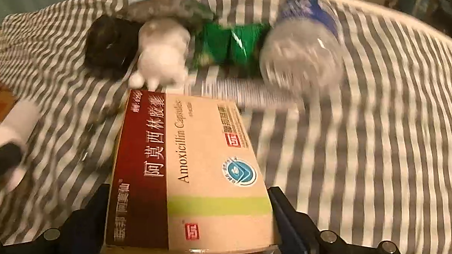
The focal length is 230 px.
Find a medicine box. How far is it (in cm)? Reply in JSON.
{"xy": [191, 175], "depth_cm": 10.1}
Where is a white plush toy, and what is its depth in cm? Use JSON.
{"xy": [162, 54], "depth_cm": 19.7}
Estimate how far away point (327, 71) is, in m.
0.135
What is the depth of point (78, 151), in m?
0.194
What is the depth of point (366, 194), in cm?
12.8
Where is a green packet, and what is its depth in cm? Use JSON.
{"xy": [229, 42], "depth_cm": 19.2}
